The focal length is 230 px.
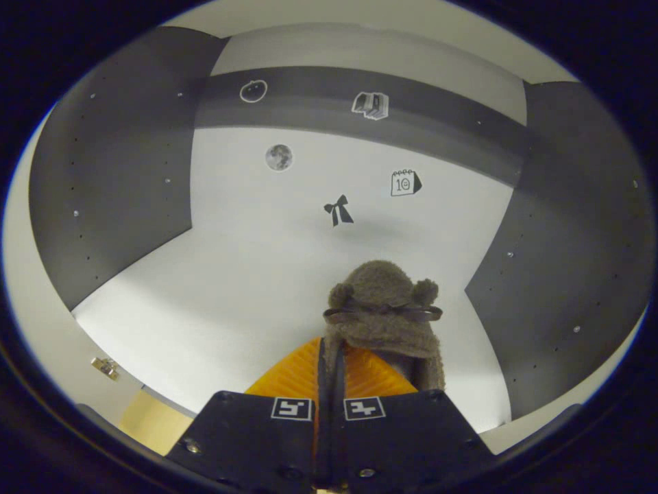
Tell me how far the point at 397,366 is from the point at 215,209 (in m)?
0.355

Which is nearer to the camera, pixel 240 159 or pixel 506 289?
pixel 506 289

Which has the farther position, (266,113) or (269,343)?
(266,113)

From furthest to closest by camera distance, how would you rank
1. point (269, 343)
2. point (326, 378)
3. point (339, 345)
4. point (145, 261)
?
point (145, 261)
point (269, 343)
point (339, 345)
point (326, 378)

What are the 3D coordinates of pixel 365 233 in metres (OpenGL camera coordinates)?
(0.053, 0.022, -0.314)

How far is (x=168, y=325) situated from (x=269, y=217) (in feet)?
0.741

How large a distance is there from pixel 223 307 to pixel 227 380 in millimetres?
100

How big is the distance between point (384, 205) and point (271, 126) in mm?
201

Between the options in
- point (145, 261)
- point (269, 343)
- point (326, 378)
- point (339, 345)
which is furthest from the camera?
point (145, 261)

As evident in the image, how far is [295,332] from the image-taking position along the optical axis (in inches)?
8.16

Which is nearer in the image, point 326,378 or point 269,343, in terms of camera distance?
point 326,378

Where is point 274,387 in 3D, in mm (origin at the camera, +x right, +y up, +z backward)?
(-25, -74, -81)

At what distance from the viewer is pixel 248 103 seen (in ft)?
0.770

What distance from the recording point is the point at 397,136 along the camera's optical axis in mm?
239

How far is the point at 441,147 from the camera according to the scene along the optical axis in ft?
0.764

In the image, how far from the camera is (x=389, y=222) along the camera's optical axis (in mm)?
300

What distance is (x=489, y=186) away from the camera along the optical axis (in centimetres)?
24.0

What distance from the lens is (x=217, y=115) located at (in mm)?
244

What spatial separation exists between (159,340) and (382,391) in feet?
0.666

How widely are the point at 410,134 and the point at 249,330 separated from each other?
1.053ft

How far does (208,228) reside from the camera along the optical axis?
0.352 m

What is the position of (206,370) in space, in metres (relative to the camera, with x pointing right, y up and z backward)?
(-0.106, -0.121, -0.140)

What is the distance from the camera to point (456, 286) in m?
0.321
